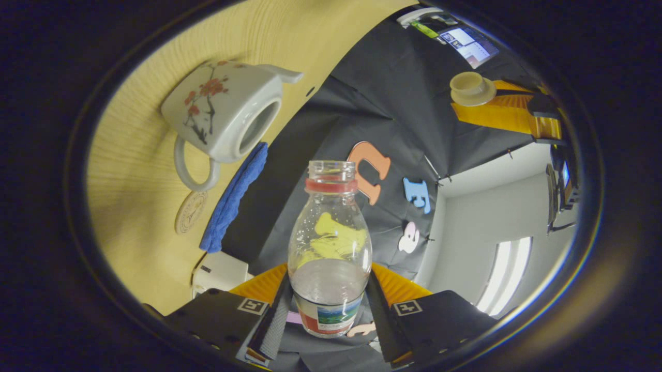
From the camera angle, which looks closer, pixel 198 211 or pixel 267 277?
pixel 267 277

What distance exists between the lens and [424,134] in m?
1.07

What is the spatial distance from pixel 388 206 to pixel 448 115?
0.86 meters

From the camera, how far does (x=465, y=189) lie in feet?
6.26

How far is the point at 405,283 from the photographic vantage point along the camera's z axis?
0.284 feet

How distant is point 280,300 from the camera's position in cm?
7.4

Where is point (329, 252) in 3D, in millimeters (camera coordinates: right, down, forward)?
(-2, 43, 93)

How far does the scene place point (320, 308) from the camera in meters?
0.09

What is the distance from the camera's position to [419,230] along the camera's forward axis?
1.15 meters

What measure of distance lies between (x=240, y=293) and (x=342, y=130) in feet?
3.04

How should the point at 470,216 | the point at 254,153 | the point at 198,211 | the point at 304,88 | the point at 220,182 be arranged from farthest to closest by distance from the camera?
the point at 470,216 → the point at 304,88 → the point at 254,153 → the point at 220,182 → the point at 198,211

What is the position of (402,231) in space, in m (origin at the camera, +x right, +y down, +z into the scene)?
(0.479, 0.322, 1.029)

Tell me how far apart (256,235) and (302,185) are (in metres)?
0.31

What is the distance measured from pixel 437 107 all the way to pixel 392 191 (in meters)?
0.75

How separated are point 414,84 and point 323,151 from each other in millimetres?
740

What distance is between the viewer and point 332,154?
32.26 inches

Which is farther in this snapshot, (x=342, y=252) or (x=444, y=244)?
(x=444, y=244)

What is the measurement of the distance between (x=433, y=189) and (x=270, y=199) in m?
1.44

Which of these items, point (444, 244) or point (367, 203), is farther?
point (444, 244)

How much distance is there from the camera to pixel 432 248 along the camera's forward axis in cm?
189.5

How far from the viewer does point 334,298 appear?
89mm

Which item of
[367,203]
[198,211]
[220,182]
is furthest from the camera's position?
[367,203]

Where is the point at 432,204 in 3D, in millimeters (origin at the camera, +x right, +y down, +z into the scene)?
(930, 151, 1338)
